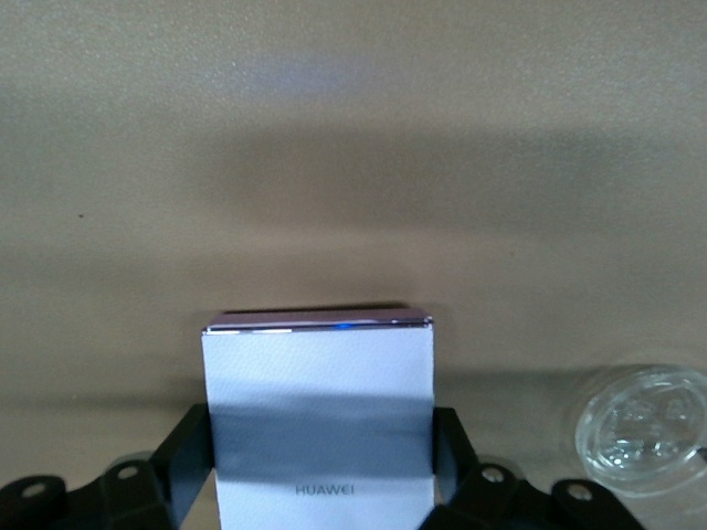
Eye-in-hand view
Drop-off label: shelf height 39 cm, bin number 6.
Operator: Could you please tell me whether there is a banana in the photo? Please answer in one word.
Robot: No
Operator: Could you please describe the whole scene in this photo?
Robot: A black two-fingered gripper holds a pale box-like object marked HUAWEI above a plain greyish-beige surface. A clear, round glass or plastic container sits at the right side of the view. Soft shadows fall across the surface.
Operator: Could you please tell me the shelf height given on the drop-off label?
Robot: The shelf height on the label is 39 cm.
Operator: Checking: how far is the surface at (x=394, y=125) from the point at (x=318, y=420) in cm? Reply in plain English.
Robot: Just about 9.7 cm.
